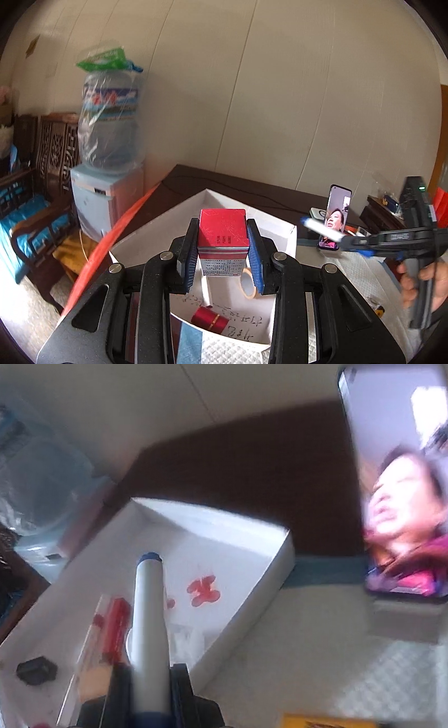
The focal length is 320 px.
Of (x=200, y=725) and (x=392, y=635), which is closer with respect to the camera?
(x=200, y=725)

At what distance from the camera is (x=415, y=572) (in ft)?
0.657

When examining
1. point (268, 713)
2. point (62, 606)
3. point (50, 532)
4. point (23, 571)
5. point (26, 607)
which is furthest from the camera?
point (23, 571)

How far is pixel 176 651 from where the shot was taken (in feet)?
0.891

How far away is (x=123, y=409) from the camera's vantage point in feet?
2.176

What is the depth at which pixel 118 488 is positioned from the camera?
588 millimetres

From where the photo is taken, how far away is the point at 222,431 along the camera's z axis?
0.563 meters

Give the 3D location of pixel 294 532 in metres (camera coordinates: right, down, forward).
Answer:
(0.071, -0.015, 0.320)

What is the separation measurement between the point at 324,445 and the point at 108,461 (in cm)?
58.5

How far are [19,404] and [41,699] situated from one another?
0.647 m

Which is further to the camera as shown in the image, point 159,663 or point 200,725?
point 159,663

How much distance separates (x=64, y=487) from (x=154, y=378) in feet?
1.060

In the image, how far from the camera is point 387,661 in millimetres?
196

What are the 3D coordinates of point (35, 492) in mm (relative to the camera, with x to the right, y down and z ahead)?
(-414, -133, 635)

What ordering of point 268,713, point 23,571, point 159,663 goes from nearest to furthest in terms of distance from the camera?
point 159,663 → point 268,713 → point 23,571

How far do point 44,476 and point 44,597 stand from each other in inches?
15.81

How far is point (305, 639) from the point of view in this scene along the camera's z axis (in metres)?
0.235

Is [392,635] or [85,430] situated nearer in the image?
[392,635]

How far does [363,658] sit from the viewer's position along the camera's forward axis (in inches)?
8.07

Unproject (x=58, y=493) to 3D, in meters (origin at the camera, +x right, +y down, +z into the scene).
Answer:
(-0.370, -0.130, 0.668)

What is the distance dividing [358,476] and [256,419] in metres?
0.387

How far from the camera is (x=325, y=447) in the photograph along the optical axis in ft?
1.323

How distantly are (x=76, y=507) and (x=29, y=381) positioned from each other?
363 mm
